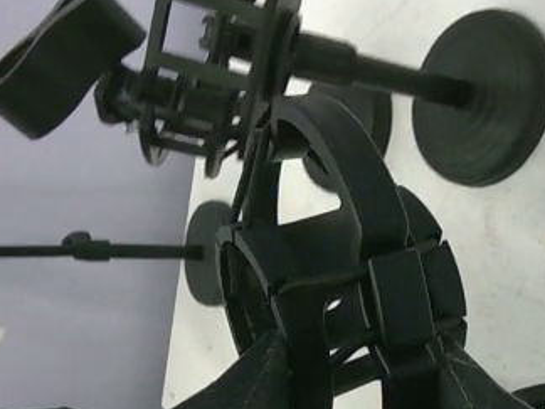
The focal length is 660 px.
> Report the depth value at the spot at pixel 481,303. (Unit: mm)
399 millimeters.
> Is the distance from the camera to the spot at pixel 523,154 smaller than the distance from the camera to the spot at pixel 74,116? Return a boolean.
True
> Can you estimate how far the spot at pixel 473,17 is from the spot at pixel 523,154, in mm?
97 millimeters.
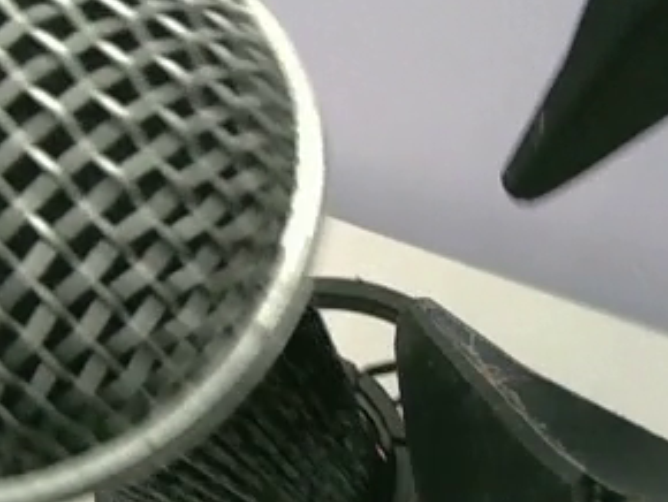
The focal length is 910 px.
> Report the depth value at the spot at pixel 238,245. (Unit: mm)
75 millimeters.
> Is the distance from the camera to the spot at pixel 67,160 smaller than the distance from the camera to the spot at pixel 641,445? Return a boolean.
True
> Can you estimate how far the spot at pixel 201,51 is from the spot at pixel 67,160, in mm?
15 millimeters.
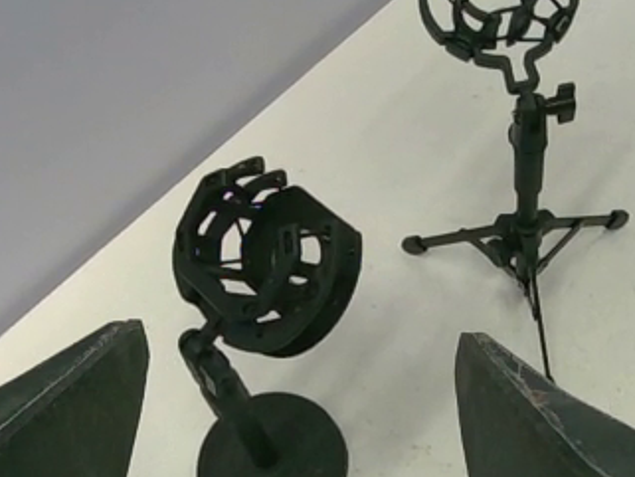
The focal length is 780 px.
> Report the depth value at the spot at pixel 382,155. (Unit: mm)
724 millimeters.
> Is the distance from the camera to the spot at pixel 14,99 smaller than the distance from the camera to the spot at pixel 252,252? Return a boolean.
False
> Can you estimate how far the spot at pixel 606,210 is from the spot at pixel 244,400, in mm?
353 millimeters.
